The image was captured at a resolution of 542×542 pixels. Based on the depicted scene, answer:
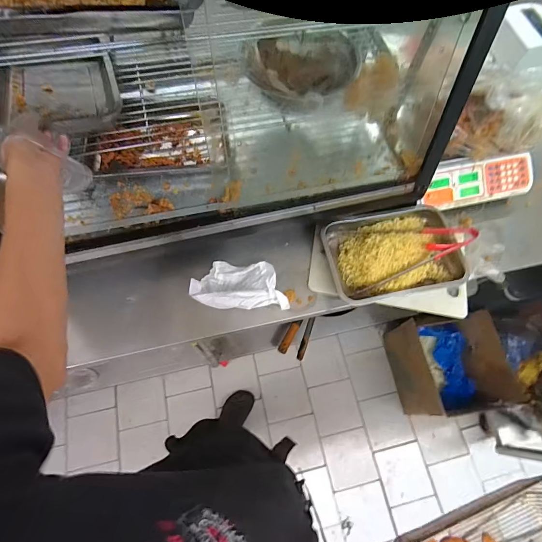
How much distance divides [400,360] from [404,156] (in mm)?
1002

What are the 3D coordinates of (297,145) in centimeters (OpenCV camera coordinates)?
(6.5, -30.7, 81.7)

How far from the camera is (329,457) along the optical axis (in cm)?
143.0

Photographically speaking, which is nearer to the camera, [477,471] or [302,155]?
[302,155]

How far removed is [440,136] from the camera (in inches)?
26.02

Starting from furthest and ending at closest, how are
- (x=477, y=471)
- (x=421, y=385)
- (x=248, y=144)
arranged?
1. (x=477, y=471)
2. (x=421, y=385)
3. (x=248, y=144)

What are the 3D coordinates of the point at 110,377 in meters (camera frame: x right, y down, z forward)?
(-0.675, 0.447, 1.410)

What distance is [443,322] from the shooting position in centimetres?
146.6

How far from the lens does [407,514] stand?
1359 millimetres

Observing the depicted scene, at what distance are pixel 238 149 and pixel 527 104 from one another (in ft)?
2.10

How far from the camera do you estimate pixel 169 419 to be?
1469 mm

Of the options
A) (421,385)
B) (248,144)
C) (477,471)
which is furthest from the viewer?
(477,471)

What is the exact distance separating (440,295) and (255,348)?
2.976 feet

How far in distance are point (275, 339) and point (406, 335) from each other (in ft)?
1.85

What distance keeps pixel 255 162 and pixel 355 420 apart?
1.24m

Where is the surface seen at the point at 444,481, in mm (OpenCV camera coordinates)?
(729, 886, 1409)

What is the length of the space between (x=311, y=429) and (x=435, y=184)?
1132mm

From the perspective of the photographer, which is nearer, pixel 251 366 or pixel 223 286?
pixel 223 286

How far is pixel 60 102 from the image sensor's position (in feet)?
2.08

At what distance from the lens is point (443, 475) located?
4.660 ft

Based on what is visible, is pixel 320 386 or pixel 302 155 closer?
pixel 302 155

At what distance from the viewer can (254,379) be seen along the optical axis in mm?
1519

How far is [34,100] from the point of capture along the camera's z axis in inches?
24.73
